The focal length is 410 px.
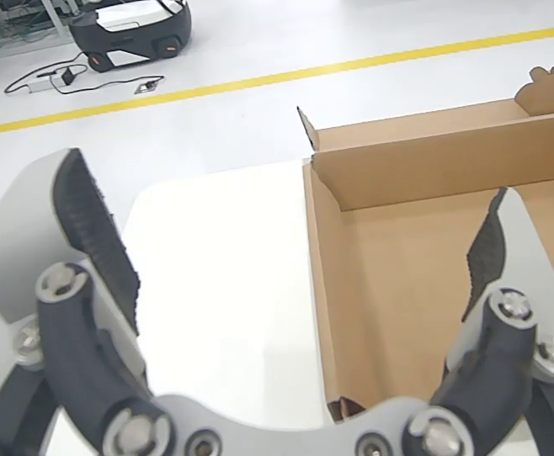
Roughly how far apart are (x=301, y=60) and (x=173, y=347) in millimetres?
1986

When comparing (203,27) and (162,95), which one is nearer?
(162,95)

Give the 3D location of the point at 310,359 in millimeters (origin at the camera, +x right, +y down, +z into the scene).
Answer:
(26, 103, 333)

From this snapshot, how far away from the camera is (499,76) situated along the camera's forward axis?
1.652 m

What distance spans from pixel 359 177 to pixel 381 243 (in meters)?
0.067

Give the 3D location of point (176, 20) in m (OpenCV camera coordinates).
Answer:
(-0.599, -1.219, 2.242)

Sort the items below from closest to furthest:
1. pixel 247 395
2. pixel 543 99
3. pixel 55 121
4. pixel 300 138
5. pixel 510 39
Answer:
pixel 247 395, pixel 543 99, pixel 300 138, pixel 510 39, pixel 55 121

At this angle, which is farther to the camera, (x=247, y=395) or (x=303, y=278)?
(x=303, y=278)

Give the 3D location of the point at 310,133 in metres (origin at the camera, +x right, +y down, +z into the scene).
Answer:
(0.034, -0.096, 0.401)

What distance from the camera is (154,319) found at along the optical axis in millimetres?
383

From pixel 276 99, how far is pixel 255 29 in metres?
0.884

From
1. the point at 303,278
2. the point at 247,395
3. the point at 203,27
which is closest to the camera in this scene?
the point at 247,395

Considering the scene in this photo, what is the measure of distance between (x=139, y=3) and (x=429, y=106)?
179.2cm

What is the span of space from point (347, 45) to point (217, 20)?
1078 millimetres

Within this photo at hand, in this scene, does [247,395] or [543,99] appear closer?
[247,395]

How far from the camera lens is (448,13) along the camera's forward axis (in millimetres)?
2124

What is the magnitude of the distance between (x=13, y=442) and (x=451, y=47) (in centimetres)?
224.3

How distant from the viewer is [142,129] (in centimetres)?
189.9

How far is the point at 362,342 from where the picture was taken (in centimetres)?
29.1

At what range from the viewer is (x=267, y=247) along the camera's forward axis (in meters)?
0.412

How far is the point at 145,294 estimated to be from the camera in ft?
1.318

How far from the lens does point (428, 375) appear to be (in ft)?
0.950

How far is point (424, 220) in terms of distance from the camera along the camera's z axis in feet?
1.251
